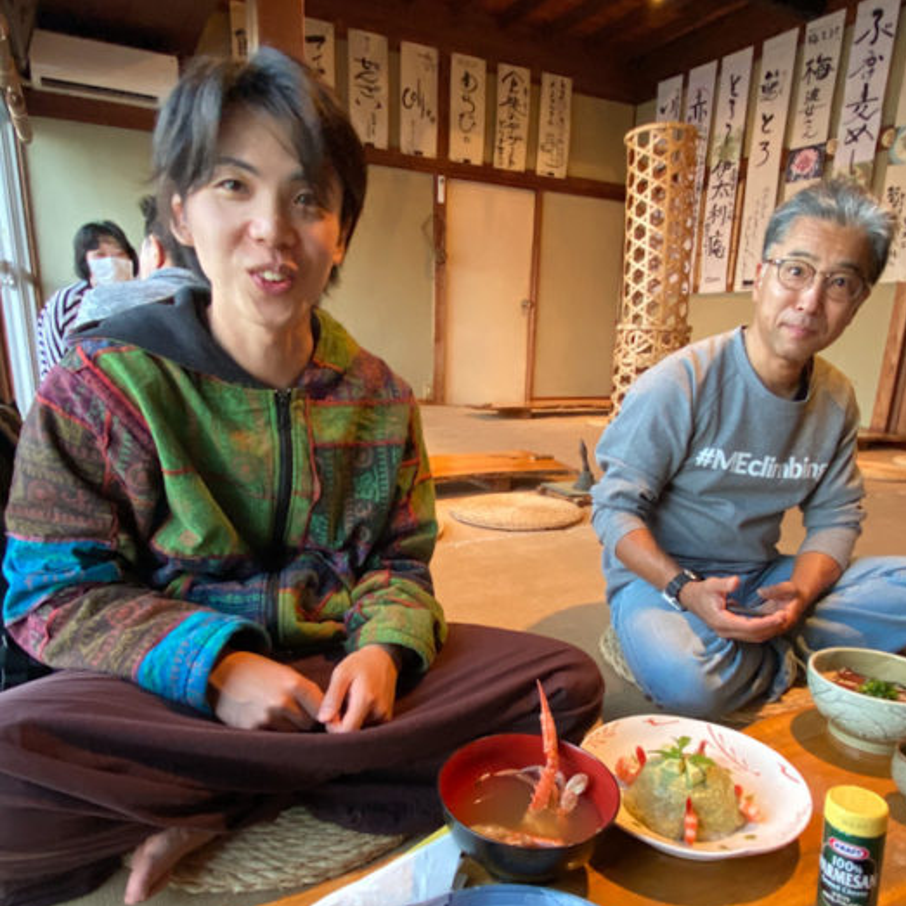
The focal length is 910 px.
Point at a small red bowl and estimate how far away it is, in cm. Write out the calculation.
Location: (520, 757)
Endpoints: (437, 778), (608, 827)
Apparent size = √((608 − 437)² + (827 − 778)²) = 178 px
Actual size ≈ 14.4 cm
Distance = focal length × actual size / apparent size = 910 × 14.4 / 178 = 73.6 cm
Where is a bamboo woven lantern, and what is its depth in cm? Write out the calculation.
Location: (653, 250)
Endpoints: (615, 413), (667, 122)
Apparent size = √((667 − 615)² + (413 − 122)²) = 296 px
Actual size ≈ 104.6 cm
Distance = focal length × actual size / apparent size = 910 × 104.6 / 296 = 321.6 cm
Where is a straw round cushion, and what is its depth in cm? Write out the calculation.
Location: (279, 854)
Endpoints: (170, 875), (404, 837)
Apparent size = √((404 − 170)² + (875 − 837)²) = 237 px
Actual size ≈ 23.4 cm
Distance = focal length × actual size / apparent size = 910 × 23.4 / 237 = 89.8 cm
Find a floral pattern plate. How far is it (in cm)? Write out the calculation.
Location: (731, 756)
Endpoints: (591, 731), (806, 823)
Apparent size = √((806 − 591)² + (823 − 731)²) = 234 px
Actual size ≈ 21.1 cm
Distance = focal length × actual size / apparent size = 910 × 21.1 / 234 = 82.1 cm
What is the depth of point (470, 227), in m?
4.747
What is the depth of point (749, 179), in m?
4.449
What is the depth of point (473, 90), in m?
4.539
